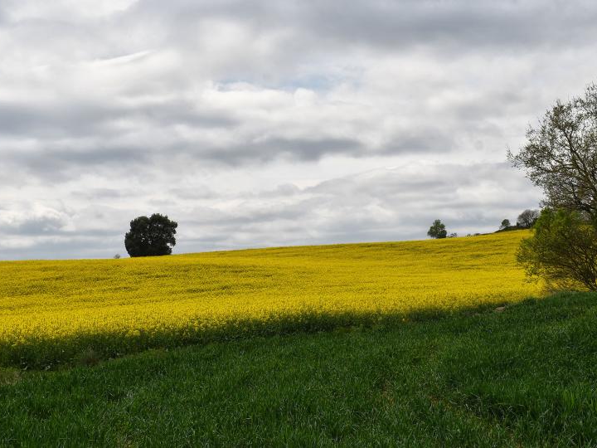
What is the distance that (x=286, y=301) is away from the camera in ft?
73.6

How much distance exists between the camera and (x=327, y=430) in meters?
6.30

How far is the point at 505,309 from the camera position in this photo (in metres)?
18.4

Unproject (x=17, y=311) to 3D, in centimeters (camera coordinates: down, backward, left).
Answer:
(407, -2385, 1304)

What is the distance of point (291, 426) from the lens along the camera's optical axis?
20.9 feet

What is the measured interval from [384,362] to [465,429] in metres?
3.88

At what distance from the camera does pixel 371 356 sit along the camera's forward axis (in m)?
10.7

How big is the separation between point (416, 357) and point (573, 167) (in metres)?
22.1

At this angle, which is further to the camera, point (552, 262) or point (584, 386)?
point (552, 262)

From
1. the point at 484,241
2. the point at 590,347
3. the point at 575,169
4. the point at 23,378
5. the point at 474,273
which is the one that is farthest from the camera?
the point at 484,241

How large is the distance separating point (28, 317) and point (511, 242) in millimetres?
48462

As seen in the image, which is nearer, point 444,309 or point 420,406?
point 420,406

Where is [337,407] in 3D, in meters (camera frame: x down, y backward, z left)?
(2.53, -7.13, -0.53)

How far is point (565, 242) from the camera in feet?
90.8

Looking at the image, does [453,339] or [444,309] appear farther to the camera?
[444,309]

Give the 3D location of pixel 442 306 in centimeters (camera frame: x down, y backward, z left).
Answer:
(336, -2107, -584)

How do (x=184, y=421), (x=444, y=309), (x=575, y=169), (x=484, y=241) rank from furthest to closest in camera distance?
(x=484, y=241), (x=575, y=169), (x=444, y=309), (x=184, y=421)

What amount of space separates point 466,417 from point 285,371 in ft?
12.5

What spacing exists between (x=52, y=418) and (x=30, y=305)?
21591 millimetres

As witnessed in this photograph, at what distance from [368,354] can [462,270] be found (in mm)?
33927

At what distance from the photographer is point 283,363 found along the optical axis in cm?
1056

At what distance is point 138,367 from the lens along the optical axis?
1116 cm

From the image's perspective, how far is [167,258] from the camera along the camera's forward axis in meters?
51.9
